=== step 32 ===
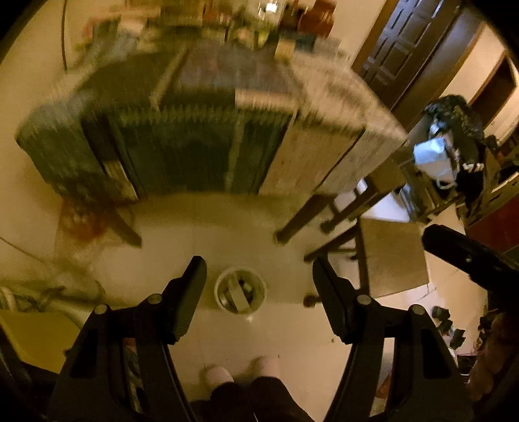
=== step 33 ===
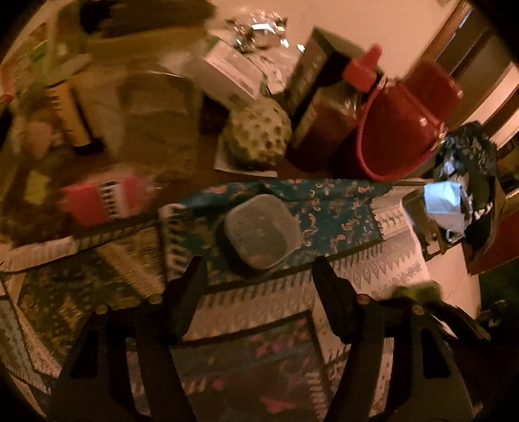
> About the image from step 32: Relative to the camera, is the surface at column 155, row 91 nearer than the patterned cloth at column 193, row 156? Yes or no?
Yes.
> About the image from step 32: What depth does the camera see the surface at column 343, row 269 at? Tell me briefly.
Approximately 95.2 centimeters.
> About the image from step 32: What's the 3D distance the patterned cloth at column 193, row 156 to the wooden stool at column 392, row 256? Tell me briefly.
Roughly 60.2 centimeters.
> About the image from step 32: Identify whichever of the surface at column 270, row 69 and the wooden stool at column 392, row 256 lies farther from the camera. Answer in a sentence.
The farther one is the wooden stool at column 392, row 256.
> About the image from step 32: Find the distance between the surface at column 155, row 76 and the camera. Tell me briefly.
About 22.1 centimeters.
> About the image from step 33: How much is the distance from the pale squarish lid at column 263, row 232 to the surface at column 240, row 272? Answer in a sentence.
They're about 4.8 centimeters apart.
